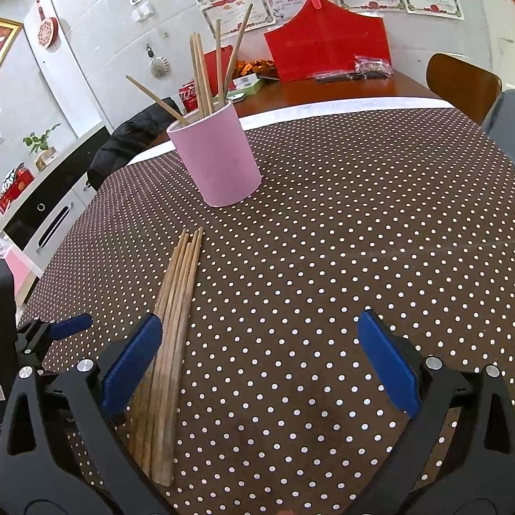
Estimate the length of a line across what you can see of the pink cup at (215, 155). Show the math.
Physical span ≈ 7.6 cm
Edges: (187, 170), (247, 140)
Span in the image = √((247 − 187)² + (170 − 140)²) = 67 px
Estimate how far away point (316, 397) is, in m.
0.128
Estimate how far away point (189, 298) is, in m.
0.211
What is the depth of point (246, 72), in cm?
76.8
